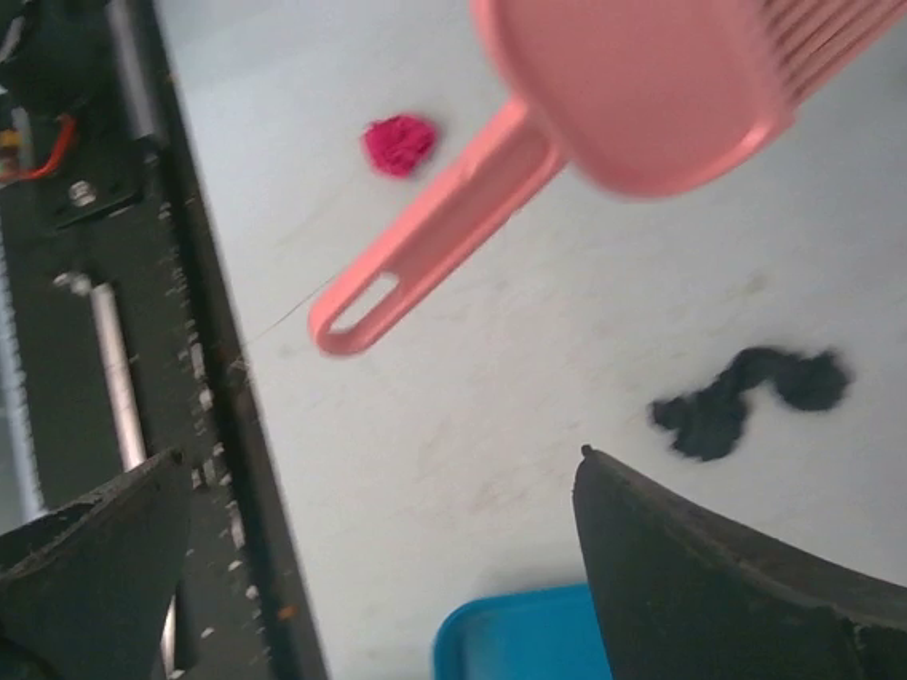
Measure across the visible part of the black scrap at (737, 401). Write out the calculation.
Real size ≈ 8.7 cm
Endpoints: (668, 433), (840, 355)
Size in pixels = √((840 - 668)² + (433 - 355)²) = 189 px
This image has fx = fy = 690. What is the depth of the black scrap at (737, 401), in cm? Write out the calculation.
Depth = focal length × real size / size in pixels = 690 × 8.7 / 189 = 31.8 cm
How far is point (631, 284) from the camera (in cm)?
35.3
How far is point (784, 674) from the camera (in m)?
0.07
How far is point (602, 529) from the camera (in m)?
0.12
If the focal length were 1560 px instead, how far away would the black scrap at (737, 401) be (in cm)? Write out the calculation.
Depth = focal length × real size / size in pixels = 1560 × 8.7 / 189 = 71.8 cm
